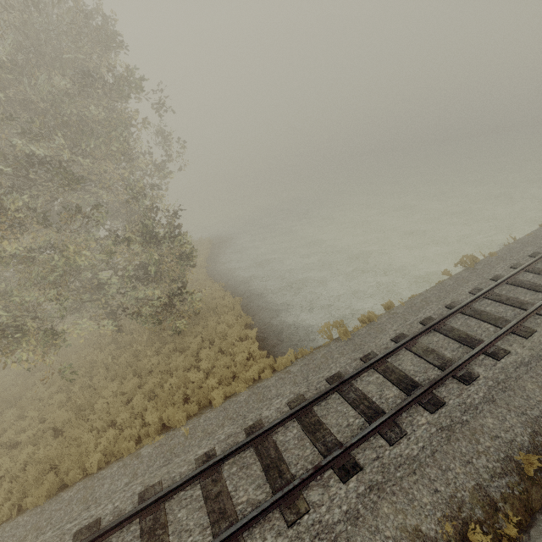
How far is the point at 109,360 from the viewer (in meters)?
12.3

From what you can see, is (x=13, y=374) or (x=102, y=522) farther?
(x=13, y=374)

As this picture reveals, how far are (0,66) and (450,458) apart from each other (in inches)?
588

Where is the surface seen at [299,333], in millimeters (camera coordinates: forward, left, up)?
(12086, -1265, -2776)

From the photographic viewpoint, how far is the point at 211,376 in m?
9.90

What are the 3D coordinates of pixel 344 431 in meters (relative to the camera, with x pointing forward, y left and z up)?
(6.85, -1.85, -4.06)

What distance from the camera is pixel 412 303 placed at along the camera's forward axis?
1120 centimetres

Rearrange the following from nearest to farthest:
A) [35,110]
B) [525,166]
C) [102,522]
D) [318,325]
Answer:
[102,522] < [35,110] < [318,325] < [525,166]

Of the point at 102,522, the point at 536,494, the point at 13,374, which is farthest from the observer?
the point at 13,374

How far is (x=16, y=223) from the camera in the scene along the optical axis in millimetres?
7117

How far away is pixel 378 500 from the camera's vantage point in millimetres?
5547

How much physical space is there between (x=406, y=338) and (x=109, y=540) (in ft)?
30.4

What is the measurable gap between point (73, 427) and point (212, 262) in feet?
49.7

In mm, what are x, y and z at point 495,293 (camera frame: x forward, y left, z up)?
(10266, -8517, -850)

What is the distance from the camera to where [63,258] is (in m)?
8.45

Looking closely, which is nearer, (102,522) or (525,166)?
(102,522)

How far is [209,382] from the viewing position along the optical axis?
9711mm

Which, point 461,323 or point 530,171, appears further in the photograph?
point 530,171

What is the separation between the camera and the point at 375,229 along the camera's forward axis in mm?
23156
